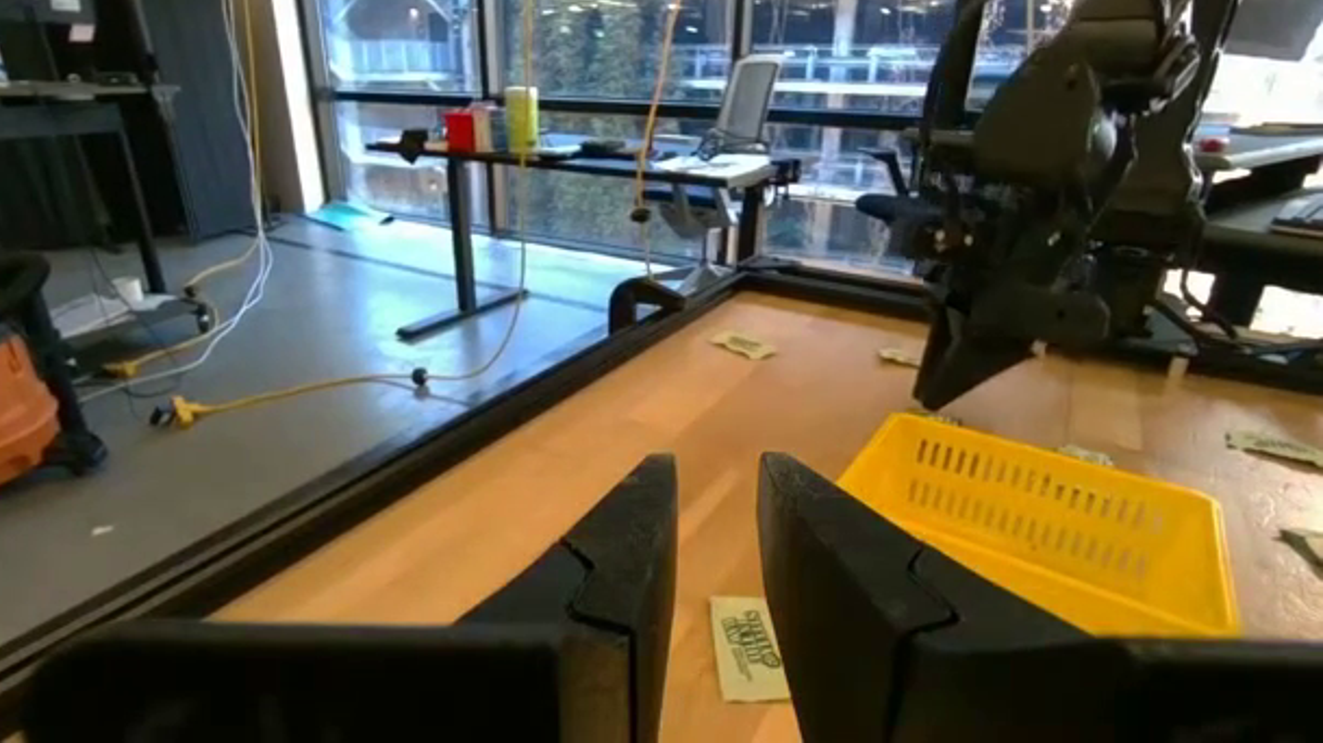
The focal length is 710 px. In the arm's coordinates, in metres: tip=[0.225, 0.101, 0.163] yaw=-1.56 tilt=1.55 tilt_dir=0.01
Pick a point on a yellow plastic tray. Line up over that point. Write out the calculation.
Yellow plastic tray: at (1093, 537)
Spot straight below the gripper: below the picture
Gap right in the picture ≈ 0.233 m
Gap up in the picture ≈ 0.205 m
Picture right, in the arm's axes = (cos(yaw), sin(yaw)) = (cos(-1.56), sin(-1.56)) = (0.011, -1.000)
Picture up, in the arm's axes = (-sin(yaw), cos(yaw)) = (1.000, 0.011)
Move = gap right × picture right + gap up × picture up = 0.233 × (0.011, -1.000) + 0.205 × (1.000, 0.011) = (0.208, -0.231) m
New position = tip + move = (0.225, 0.101) + (0.208, -0.231) = (0.433, -0.130) m
Length of the move = √(0.208² + (-0.231)²) = 0.311 m
Already lined up (within 0.02 m)? 0.311 ≥ 0.02, so no
